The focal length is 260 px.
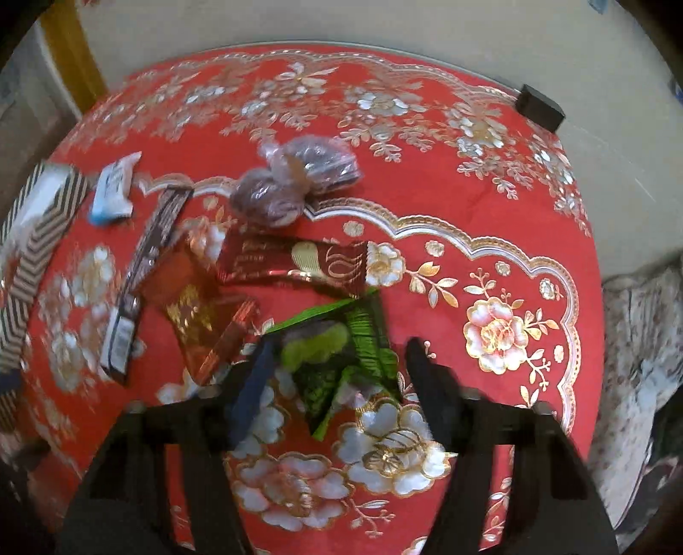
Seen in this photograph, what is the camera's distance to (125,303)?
126 mm

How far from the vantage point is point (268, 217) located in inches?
5.12

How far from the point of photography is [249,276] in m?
0.14

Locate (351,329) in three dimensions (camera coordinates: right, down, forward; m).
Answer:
(0.006, 0.023, 0.121)

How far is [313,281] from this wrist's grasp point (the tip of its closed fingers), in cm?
3.8

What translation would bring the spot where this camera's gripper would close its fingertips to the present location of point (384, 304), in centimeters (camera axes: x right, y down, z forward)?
(2.4, -2.3, 1.1)

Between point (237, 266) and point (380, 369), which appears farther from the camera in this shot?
point (237, 266)

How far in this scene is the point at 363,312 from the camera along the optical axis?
0.13 m

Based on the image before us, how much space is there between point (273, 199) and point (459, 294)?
11.7cm

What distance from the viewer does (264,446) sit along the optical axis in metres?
0.11

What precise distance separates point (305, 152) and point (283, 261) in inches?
2.42

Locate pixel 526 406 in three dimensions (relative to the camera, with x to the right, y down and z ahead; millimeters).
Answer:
(115, 78, 117)

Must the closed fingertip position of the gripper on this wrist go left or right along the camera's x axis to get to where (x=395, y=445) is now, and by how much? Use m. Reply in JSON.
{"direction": "right", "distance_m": 0.028}

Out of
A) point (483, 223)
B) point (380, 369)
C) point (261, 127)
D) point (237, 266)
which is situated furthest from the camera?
point (261, 127)

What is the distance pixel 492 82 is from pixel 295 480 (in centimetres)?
50.1

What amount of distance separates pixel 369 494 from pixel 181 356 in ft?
0.42

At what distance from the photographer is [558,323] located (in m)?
0.14

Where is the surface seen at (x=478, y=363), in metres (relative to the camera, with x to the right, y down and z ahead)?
(0.079, 0.047, 0.128)

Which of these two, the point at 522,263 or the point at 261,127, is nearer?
the point at 522,263

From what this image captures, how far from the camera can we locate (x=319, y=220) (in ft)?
0.52

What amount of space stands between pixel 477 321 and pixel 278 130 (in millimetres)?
206

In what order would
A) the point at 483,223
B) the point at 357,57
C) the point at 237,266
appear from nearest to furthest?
1. the point at 237,266
2. the point at 483,223
3. the point at 357,57

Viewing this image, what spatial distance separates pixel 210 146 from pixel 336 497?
26.5cm

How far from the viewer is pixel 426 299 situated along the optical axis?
14.1 cm

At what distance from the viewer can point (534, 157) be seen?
197mm

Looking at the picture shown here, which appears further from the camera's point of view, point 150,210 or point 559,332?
point 150,210

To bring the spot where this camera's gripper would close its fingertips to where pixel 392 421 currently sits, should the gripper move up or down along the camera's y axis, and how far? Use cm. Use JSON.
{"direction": "down", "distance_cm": 3.6}
